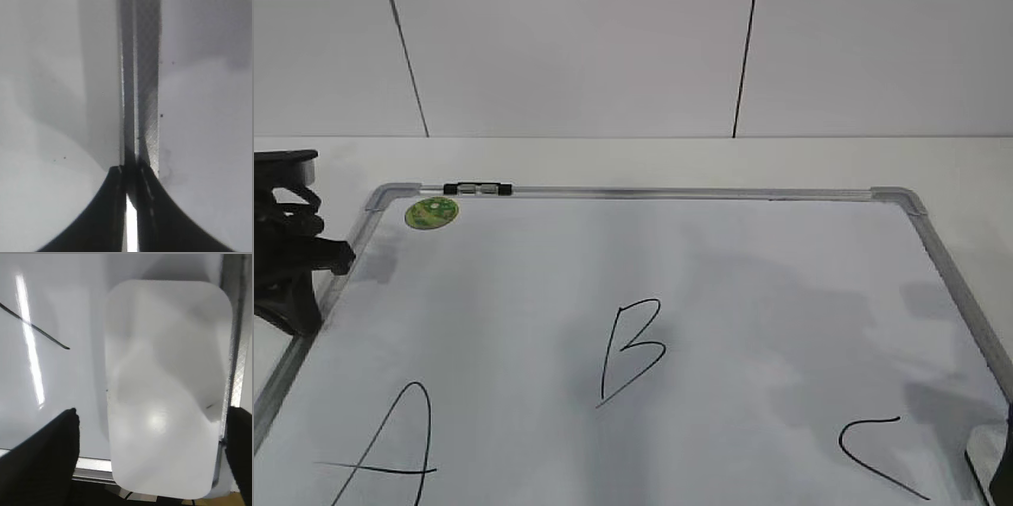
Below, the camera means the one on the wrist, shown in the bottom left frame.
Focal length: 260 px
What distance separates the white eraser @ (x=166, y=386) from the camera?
about 5 inches
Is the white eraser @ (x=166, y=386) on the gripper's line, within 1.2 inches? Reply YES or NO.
YES
